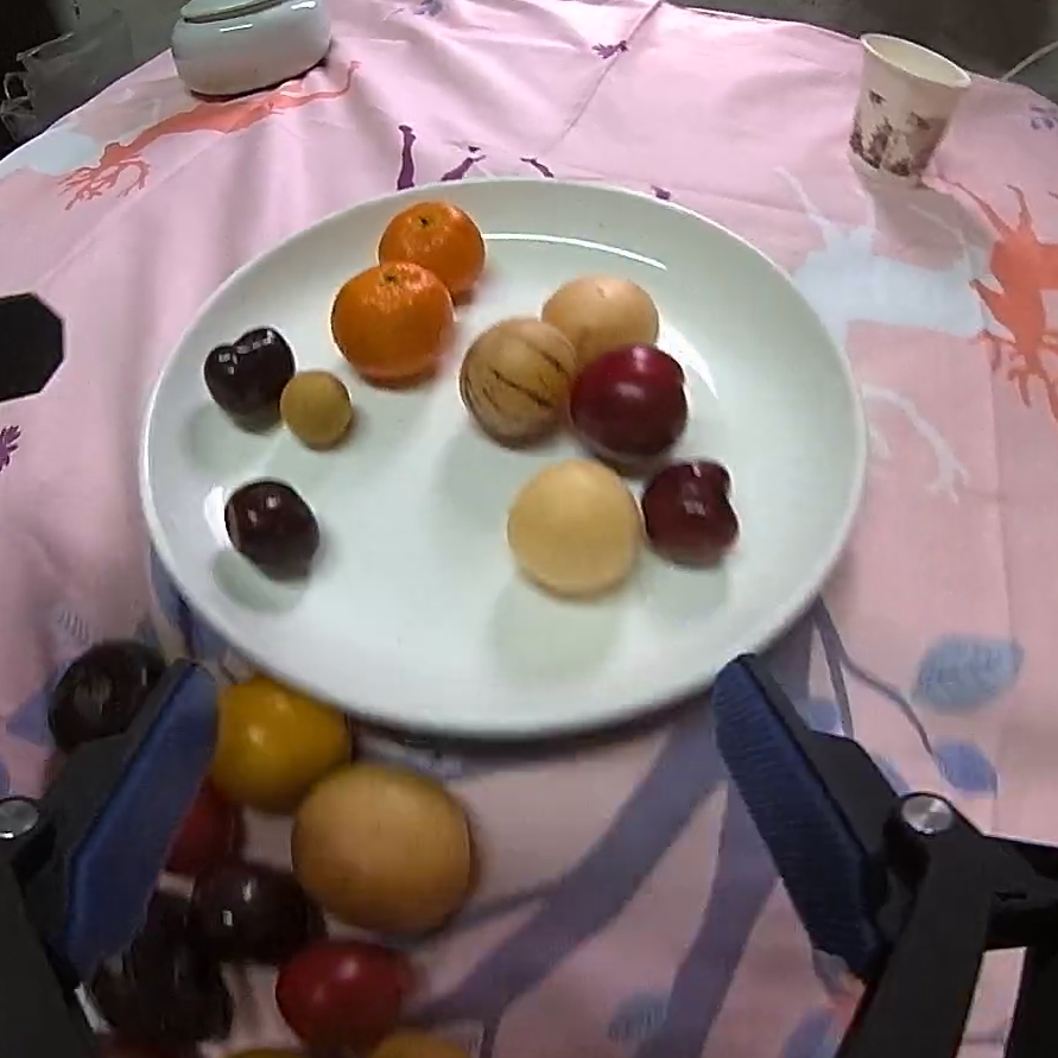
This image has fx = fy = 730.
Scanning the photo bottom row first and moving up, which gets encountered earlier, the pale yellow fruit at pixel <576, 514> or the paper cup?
The pale yellow fruit

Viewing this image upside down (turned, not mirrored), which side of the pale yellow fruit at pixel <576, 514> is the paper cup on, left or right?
Left

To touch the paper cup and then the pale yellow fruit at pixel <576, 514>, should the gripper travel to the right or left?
Left

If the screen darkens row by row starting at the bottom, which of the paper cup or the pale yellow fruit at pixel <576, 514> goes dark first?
The pale yellow fruit

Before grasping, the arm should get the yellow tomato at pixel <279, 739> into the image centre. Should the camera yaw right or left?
Left

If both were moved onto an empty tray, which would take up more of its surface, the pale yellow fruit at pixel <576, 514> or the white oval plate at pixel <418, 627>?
The white oval plate

